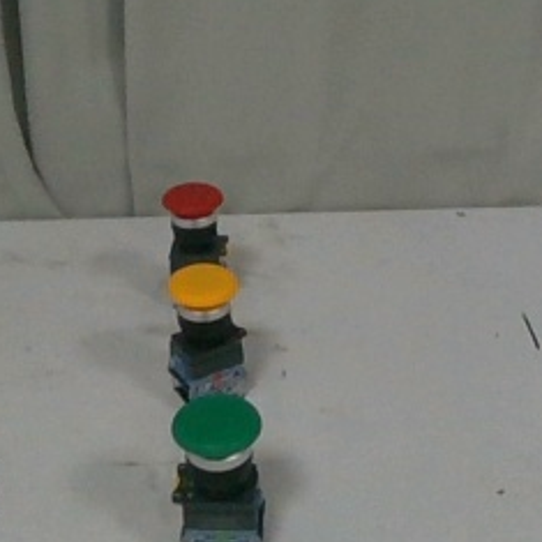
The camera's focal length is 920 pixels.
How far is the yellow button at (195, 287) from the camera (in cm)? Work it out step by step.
Physical span: about 3.6 cm
Edges: (169, 287), (238, 287)
Apparent span = 238 - 169 = 69 px
Distance = focal length * physical span / apparent span = 920 * 3.6 / 69 = 48.0 cm
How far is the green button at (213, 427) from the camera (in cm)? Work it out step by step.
Physical span: about 3.6 cm
Edges: (174, 427), (259, 427)
Apparent span = 259 - 174 = 85 px
Distance = focal length * physical span / apparent span = 920 * 3.6 / 85 = 39.0 cm
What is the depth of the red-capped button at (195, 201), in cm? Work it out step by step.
Physical span: about 3.7 cm
Edges: (162, 201), (222, 201)
Apparent span = 222 - 162 = 60 px
Distance = focal length * physical span / apparent span = 920 * 3.7 / 60 = 56.7 cm
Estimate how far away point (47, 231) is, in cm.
69.0
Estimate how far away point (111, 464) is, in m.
0.476
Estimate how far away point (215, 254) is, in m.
0.582
